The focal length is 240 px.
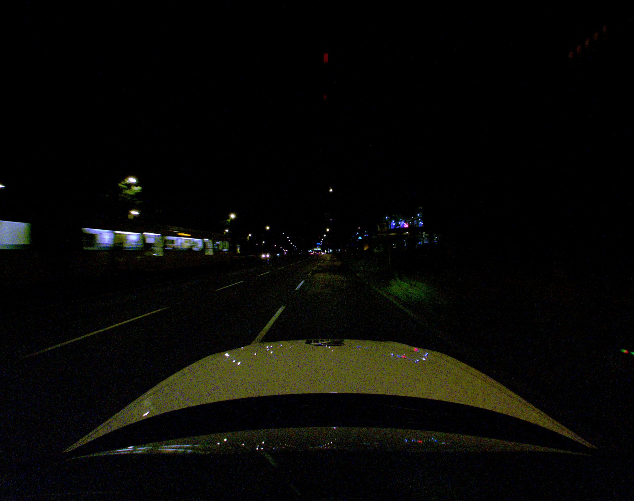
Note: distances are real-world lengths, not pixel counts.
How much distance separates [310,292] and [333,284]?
2611 mm

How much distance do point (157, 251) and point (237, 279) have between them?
7.63 m

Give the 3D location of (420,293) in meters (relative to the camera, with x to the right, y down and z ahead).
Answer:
(2.55, 1.12, 6.10)

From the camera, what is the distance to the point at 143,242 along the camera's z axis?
1539 cm

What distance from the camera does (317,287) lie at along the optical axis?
33.2 ft

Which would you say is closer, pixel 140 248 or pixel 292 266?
pixel 140 248

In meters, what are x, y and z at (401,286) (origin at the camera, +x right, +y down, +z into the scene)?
(2.55, 1.18, 7.59)

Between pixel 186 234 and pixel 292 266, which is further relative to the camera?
pixel 292 266

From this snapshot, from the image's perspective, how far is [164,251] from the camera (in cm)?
1730

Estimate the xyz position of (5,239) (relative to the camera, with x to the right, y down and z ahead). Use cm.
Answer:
(-1356, -41, 1019)

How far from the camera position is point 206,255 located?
905 inches

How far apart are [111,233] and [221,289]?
11254 millimetres

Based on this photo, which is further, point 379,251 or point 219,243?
point 379,251

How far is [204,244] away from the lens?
2265cm

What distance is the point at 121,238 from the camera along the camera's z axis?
13.8 meters

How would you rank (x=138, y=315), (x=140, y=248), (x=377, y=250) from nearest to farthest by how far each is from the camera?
(x=138, y=315), (x=140, y=248), (x=377, y=250)

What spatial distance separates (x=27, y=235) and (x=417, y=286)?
55.3 ft

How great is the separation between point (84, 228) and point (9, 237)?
2.38m

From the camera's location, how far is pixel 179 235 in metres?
19.1

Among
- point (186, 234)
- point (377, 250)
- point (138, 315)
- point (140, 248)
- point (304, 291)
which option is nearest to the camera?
point (138, 315)

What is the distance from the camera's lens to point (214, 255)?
24.5 meters

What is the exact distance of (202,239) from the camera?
22555 millimetres

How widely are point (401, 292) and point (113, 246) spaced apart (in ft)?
48.5
